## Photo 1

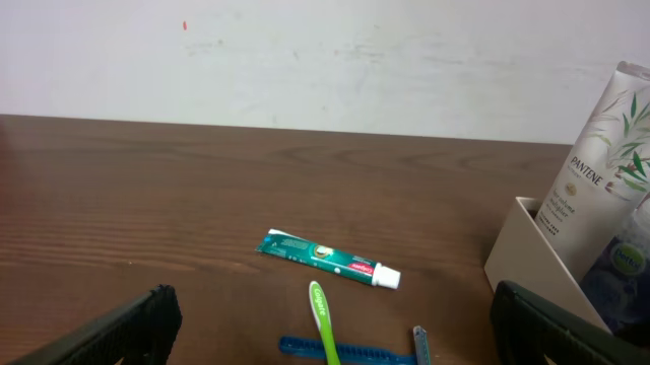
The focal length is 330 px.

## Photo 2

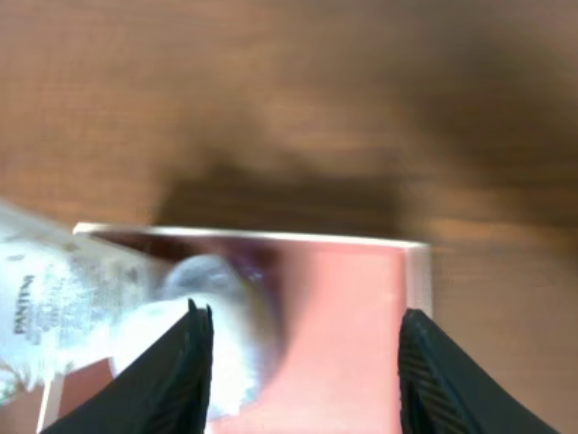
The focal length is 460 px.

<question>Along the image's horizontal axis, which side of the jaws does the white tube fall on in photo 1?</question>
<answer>Right</answer>
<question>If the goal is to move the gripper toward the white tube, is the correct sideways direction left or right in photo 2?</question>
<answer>Left</answer>
